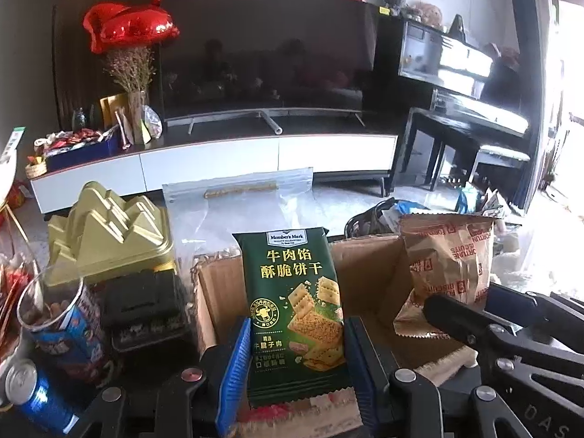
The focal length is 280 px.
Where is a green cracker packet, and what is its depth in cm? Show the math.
Position in the image: (292, 287)
Edge pixels: (251, 319), (342, 312)
Size in pixels = sqrt((342 - 251)**2 + (319 - 312)**2) = 91 px
Physical size ~ 4.1 cm
Depth = focal length * physical size / size in pixels = 280 * 4.1 / 91 = 12.6 cm
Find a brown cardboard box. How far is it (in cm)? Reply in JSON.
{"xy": [372, 266], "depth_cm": 30.9}
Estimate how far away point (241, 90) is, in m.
1.26
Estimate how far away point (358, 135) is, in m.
1.29
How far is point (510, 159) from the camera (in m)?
1.42
